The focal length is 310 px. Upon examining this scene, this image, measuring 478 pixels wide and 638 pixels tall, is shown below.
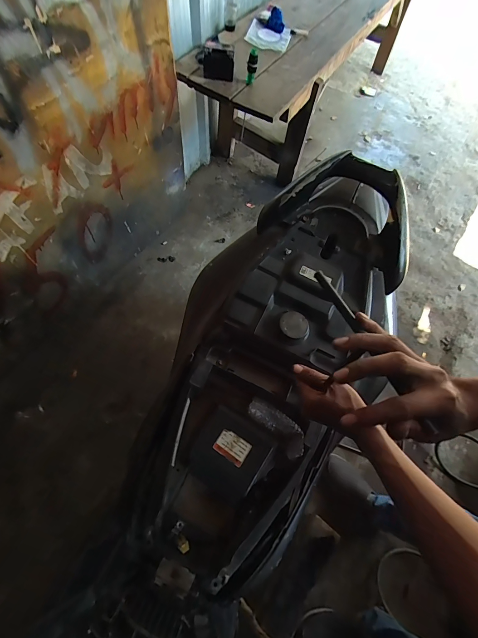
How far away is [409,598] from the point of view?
40.04 inches

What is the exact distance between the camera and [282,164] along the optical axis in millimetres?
1673

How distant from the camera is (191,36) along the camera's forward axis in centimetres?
120.6

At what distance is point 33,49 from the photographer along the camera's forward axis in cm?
66.8

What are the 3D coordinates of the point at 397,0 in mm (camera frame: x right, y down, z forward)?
(868, -1739, 1666)

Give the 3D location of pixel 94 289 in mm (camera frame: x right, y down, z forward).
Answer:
(-598, -123, 1259)

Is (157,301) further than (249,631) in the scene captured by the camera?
Yes

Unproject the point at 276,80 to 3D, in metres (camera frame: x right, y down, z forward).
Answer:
(0.141, -0.901, 1.153)

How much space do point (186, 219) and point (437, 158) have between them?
165.6 centimetres

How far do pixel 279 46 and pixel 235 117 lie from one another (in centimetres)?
36.0

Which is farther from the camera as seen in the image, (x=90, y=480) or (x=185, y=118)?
(x=185, y=118)

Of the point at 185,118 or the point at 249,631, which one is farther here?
the point at 185,118

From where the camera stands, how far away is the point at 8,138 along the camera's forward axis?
729mm

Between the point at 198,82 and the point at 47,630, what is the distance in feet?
4.830

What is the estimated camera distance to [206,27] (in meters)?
1.223

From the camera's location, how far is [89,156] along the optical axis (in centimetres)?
94.5

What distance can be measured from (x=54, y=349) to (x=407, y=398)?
49.17 inches

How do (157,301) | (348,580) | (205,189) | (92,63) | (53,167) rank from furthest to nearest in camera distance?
(205,189) → (157,301) → (348,580) → (53,167) → (92,63)

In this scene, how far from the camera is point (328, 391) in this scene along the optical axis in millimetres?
461

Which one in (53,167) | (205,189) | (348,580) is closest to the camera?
(53,167)

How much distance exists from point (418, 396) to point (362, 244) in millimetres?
441

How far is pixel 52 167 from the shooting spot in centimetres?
86.1

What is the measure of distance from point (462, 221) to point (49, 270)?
2.062 meters
